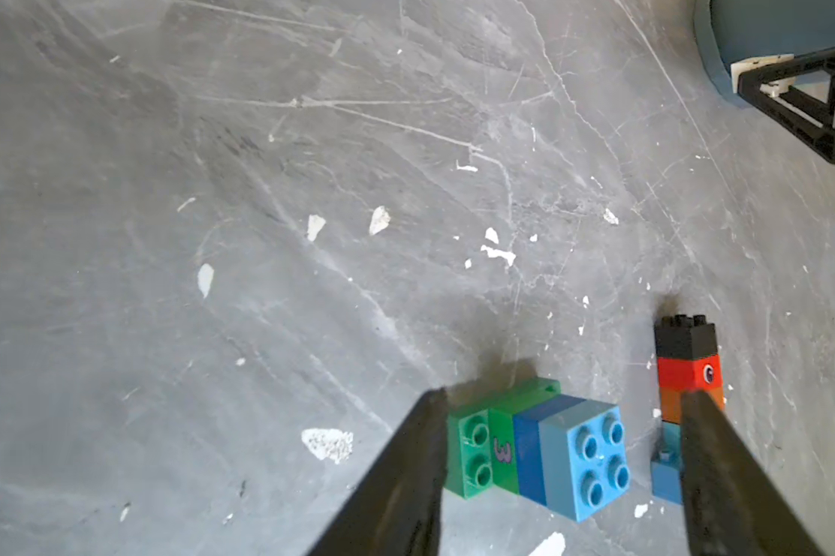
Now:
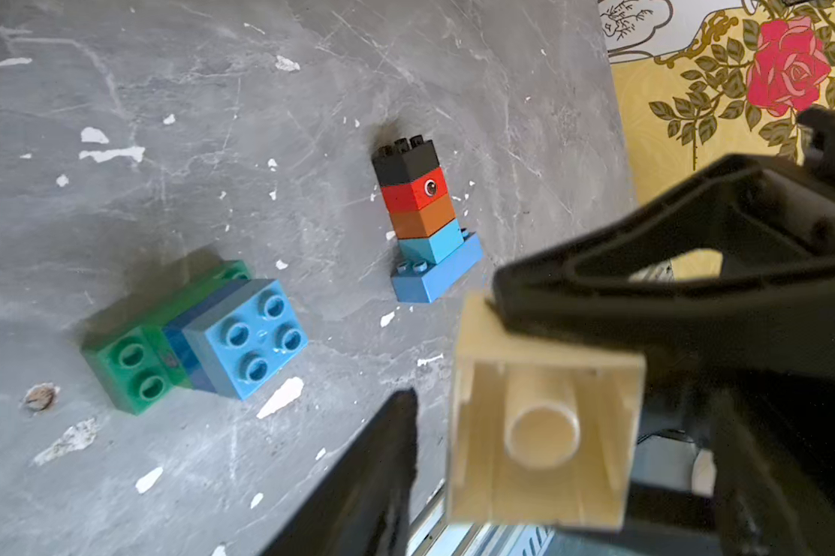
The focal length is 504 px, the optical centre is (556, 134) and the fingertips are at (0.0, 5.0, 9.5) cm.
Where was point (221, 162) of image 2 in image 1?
[555, 286]
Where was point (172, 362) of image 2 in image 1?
[505, 456]
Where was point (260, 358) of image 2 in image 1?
[597, 481]
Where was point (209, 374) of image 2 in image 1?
[546, 481]
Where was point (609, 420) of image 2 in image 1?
out of view
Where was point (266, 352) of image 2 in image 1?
[601, 478]
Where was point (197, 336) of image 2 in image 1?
[554, 434]
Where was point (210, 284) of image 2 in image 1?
[538, 392]
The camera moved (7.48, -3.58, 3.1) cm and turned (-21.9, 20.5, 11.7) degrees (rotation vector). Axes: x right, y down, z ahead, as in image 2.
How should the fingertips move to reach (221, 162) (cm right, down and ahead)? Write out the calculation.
In image 1: (555, 286)
Lens distortion: small
Without the rotation = (555, 286) rotated by (21.9, -20.5, -11.7) degrees = (382, 107)
Parallax in x = 382 - 221 = 161 px
Pixels from centre = 382 - 556 = -174 px
Depth = (focal length · move right - pixels from centre · move ahead) / parallax = (504 · 7.48 - (-174) · 3.1) / 161 = (3769.92 - (-539.4)) / 161 = 4309.32 / 161 = 26.8 cm
Right of the camera = (x - centre x) · depth / focal length = (221 - 556) · 26.8 / 504 = -17.8 cm
Down from the camera = (y - centre y) · depth / focal length = (162 - 134) · 26.8 / 504 = 1.5 cm
Offset = (right, down, depth) - fingertips = (-17.8, 1.5, 26.8) - (0.0, 5.0, 9.5) = (-17.8, -3.5, 17.3) cm
Between the fingers? no
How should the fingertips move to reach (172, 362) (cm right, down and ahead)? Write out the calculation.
In image 1: (505, 456)
Lens distortion: small
Without the rotation = (505, 456) rotated by (21.9, -20.5, -11.7) degrees = (376, 263)
Parallax in x = 376 - 172 = 204 px
Pixels from centre = 376 - 556 = -180 px
Depth = (focal length · move right - pixels from centre · move ahead) / parallax = (504 · 7.48 - (-180) · 3.1) / 204 = (3769.92 - (-558)) / 204 = 4327.92 / 204 = 21.2 cm
Right of the camera ≈ -16.2 cm
Down from the camera ≈ 9.0 cm
Offset = (right, down, depth) - fingertips = (-16.2, 9.0, 21.2) - (0.0, 5.0, 9.5) = (-16.2, 4.0, 11.7) cm
Between the fingers? no
